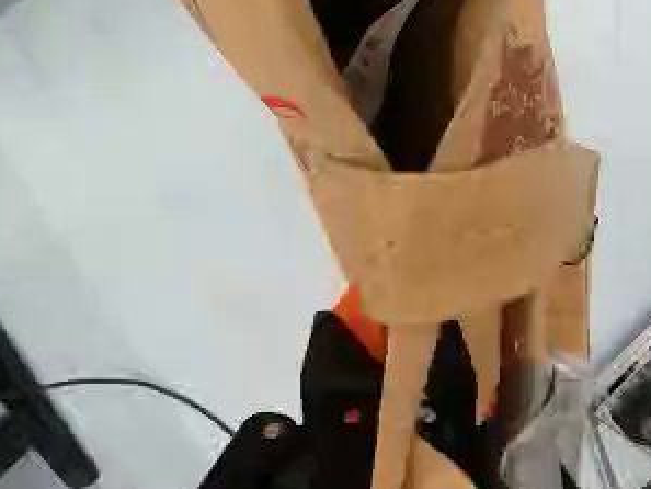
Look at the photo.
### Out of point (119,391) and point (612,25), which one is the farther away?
Point (119,391)

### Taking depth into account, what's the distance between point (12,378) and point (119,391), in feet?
About 0.8 ft

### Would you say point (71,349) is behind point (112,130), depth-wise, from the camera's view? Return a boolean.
True

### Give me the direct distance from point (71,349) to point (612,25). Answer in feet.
About 4.2 ft

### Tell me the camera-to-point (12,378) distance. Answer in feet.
About 4.2 ft

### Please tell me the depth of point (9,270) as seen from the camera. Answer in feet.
About 4.1 ft

